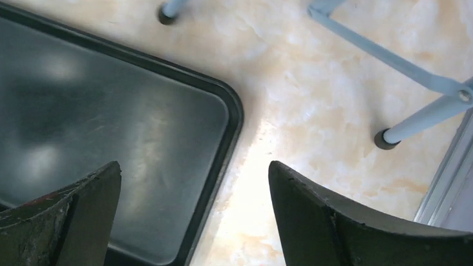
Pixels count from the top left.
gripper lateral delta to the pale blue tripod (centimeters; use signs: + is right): 15.4
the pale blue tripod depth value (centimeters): 16.2
